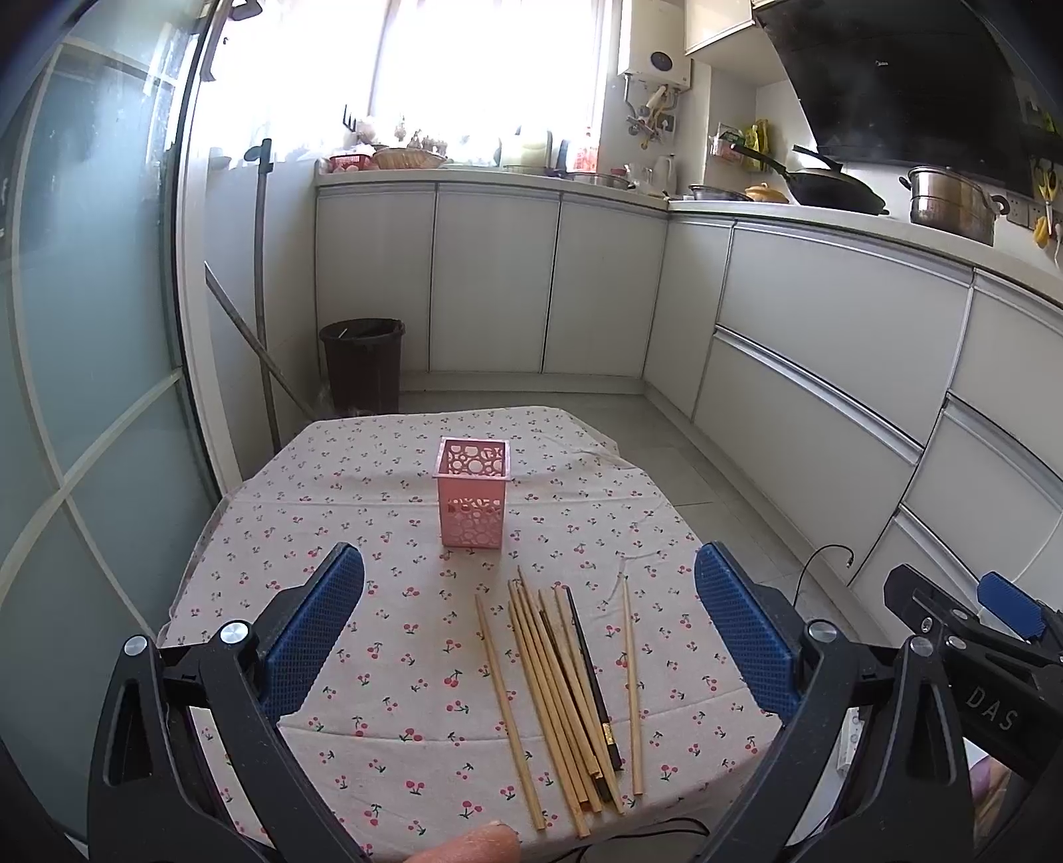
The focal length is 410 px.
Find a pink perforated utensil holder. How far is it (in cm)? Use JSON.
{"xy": [470, 486], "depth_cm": 40.9}
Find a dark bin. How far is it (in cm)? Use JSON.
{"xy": [363, 348], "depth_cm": 103.5}
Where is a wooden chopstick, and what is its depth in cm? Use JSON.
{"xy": [489, 642], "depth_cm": 33.5}
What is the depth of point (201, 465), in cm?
43.1
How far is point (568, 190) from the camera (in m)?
1.17
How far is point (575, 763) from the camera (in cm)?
23.3
